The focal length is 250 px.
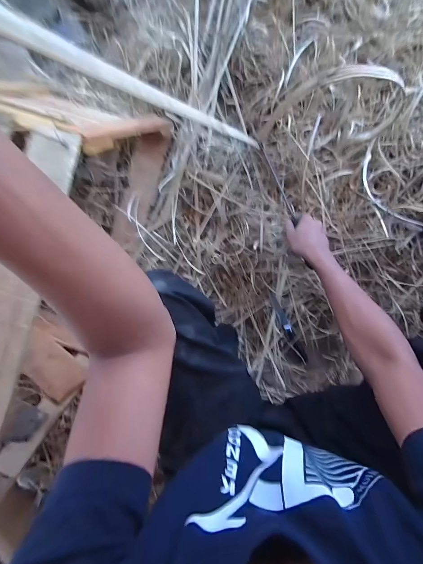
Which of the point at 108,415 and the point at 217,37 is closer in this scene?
the point at 108,415

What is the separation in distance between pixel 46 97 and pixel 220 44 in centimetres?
42.8

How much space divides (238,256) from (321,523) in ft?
1.69

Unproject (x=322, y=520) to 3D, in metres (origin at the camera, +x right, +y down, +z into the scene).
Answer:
(0.088, 0.188, 0.207)

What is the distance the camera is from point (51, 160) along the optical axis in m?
0.37

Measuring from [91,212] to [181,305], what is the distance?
1.511 feet

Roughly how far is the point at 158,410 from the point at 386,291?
1.944ft

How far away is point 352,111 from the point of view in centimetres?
54.6

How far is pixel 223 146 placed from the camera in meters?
0.63

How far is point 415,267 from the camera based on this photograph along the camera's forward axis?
56.4 cm

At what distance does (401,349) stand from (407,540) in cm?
21.8

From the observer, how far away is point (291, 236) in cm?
52.6

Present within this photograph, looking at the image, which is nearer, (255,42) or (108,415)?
(108,415)

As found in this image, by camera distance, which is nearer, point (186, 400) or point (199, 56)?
point (186, 400)

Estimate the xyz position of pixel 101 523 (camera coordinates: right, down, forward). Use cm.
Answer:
(-7.7, 17.0, 19.0)

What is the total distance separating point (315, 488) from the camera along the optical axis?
23.5cm

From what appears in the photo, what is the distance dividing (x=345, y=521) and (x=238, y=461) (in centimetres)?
12.8

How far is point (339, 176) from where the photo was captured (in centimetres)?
56.4

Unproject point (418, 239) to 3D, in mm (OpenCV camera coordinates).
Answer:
(496, -103, 587)

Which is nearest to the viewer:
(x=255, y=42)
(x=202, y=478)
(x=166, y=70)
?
(x=202, y=478)

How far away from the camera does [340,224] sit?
0.60 meters

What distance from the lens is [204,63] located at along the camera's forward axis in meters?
0.62

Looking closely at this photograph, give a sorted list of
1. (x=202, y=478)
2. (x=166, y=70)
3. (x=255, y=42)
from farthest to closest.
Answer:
(x=166, y=70)
(x=255, y=42)
(x=202, y=478)
